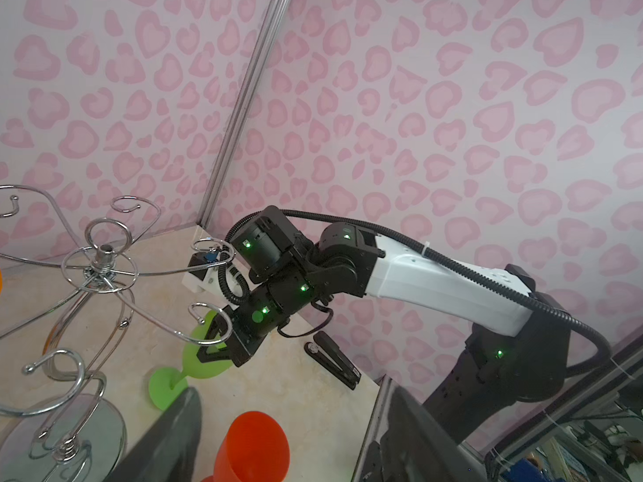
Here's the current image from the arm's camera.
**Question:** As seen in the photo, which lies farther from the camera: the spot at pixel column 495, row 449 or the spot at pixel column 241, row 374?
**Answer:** spot at pixel column 495, row 449

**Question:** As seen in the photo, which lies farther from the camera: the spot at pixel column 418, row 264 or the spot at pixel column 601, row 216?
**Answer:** spot at pixel column 601, row 216

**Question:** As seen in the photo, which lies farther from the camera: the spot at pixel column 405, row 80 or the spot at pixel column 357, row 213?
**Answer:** spot at pixel column 357, row 213

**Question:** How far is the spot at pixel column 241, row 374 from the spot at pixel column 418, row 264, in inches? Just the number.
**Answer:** 17.6

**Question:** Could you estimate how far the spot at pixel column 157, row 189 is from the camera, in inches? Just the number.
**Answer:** 29.2

